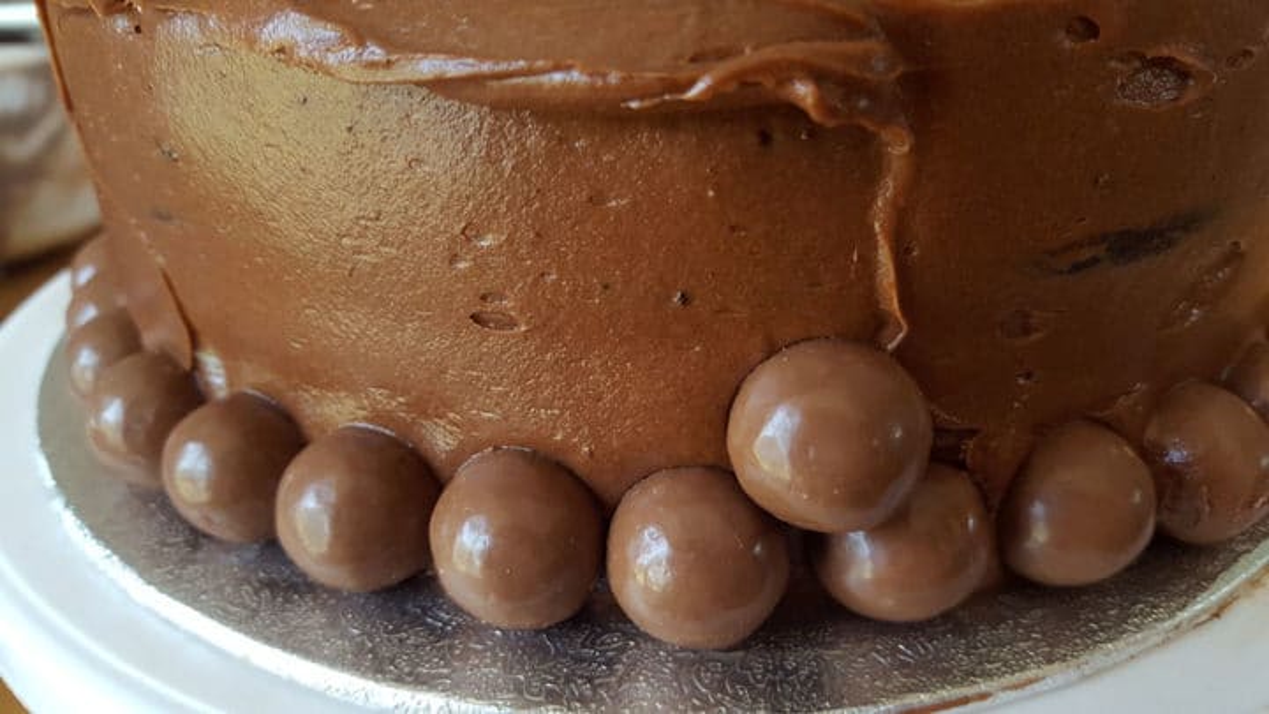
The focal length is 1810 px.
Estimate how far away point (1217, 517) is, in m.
0.178
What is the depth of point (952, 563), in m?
0.165
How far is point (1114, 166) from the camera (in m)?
0.162
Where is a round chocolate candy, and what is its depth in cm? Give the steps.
Location: (829, 436)
Endpoints: (727, 436), (933, 434)
Size in pixels = √((933 − 727)² + (436 − 434)²) = 206 px
Actual size ≈ 1.8 cm
Distance from the camera = focal length × actual size ÷ size in pixels = 1810 × 1.8 ÷ 206 = 15.8 cm
